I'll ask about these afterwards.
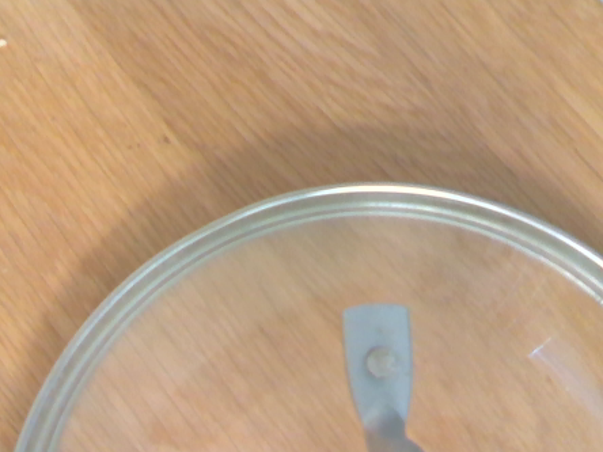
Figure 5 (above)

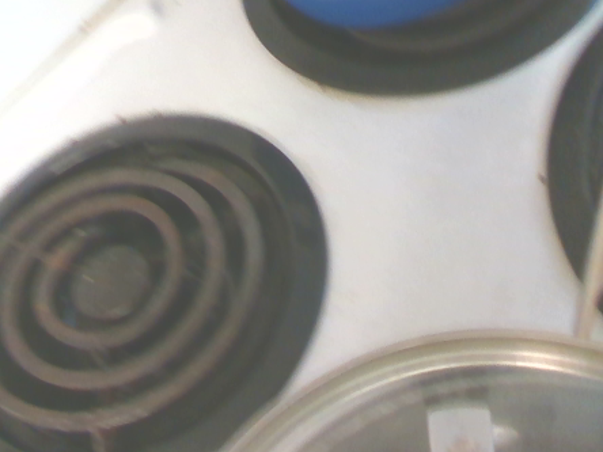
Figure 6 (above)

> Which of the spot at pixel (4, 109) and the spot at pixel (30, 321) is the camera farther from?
The spot at pixel (4, 109)
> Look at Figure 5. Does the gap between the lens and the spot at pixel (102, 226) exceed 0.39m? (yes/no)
No
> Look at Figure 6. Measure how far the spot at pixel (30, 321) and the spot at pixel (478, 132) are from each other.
About 0.210m
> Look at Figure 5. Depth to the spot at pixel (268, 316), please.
About 0.194m
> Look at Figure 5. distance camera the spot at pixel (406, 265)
About 0.196m
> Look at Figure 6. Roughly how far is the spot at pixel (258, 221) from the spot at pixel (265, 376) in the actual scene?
About 0.070m
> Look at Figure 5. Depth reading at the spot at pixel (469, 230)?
About 0.198m
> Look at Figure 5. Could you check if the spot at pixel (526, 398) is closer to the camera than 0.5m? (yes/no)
Yes
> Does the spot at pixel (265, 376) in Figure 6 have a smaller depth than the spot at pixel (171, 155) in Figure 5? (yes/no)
No
